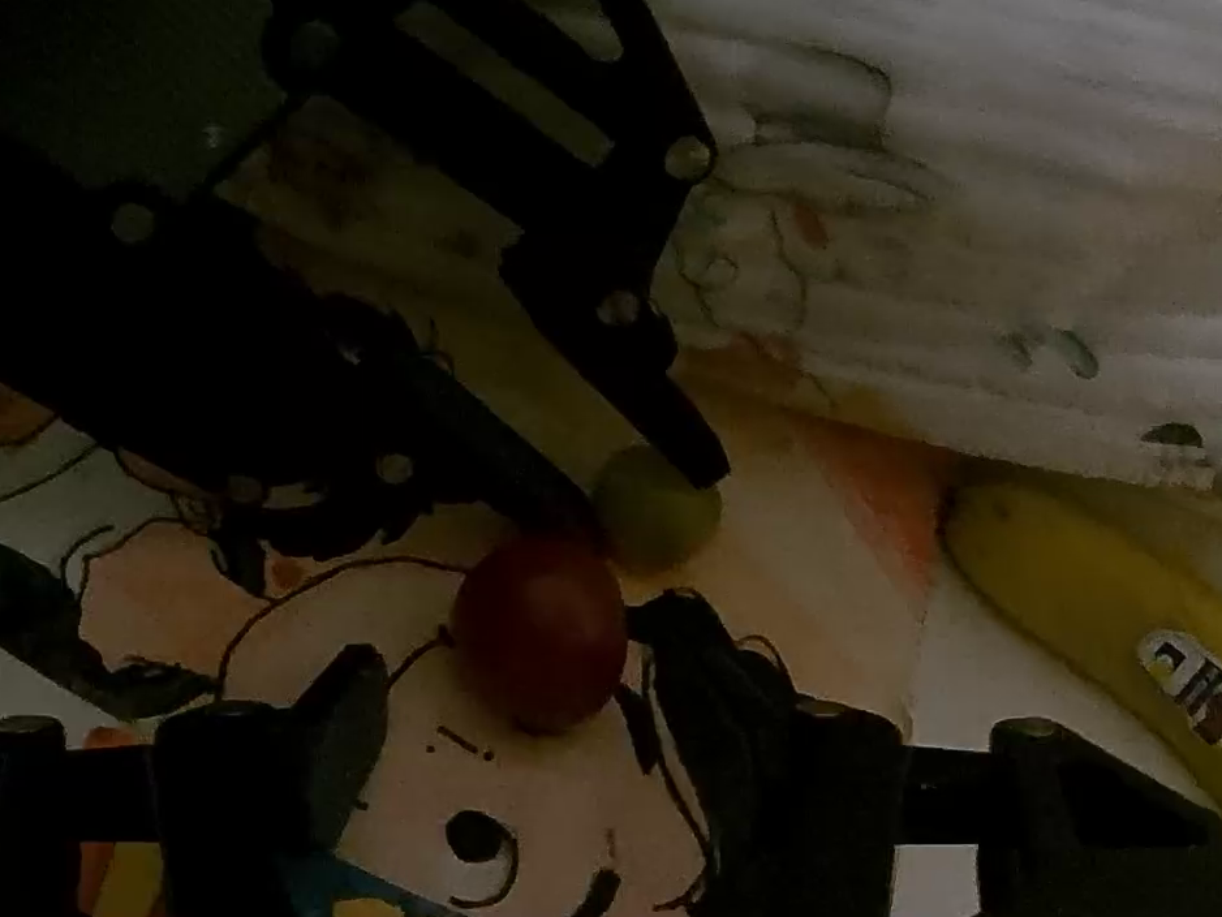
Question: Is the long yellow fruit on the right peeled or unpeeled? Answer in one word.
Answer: Unpeeled

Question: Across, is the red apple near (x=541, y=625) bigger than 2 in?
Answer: No.

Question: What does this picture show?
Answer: A dim view of black robot gripper parts around a round red object and a round green object on a surface with cartoon-like drawings, with a yellow banana-like fruit to the right.

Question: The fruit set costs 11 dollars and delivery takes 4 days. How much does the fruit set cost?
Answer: 11 dollars

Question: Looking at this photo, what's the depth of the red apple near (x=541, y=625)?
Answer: 6.3 in.

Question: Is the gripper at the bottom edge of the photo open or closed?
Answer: The gripper at the bottom is open, with a gap between its two jaws.

